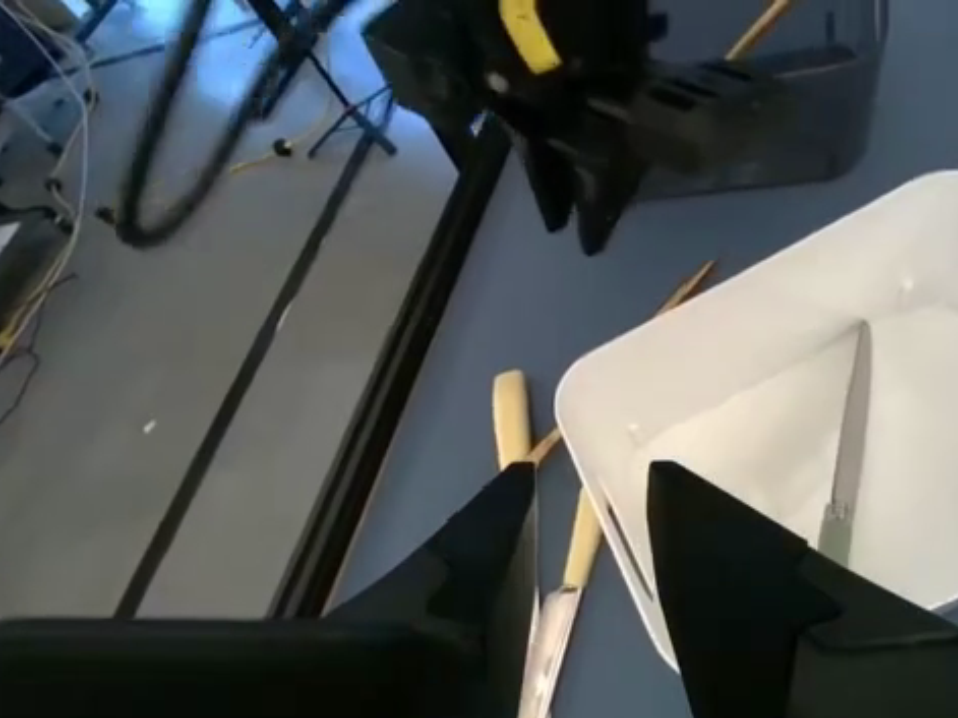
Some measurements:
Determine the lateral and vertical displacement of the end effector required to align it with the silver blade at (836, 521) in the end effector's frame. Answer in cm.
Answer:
12.3cm right / 10.2cm down
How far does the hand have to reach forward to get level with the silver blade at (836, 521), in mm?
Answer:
149mm
